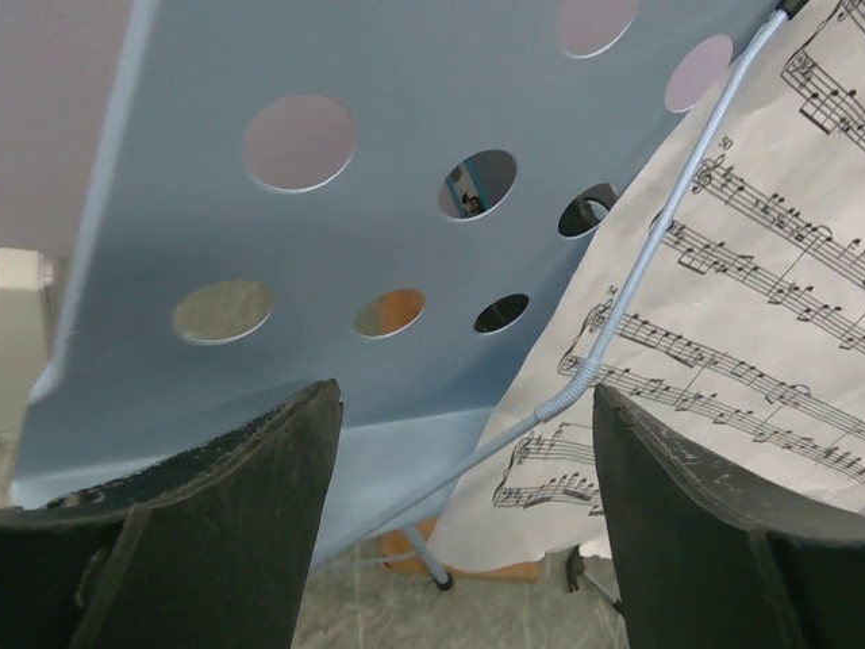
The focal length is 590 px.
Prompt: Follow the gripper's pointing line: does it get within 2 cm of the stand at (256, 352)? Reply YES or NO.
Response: NO.

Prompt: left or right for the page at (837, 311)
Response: Right!

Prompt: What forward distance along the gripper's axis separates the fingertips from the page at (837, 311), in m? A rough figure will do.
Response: 0.05 m ahead.

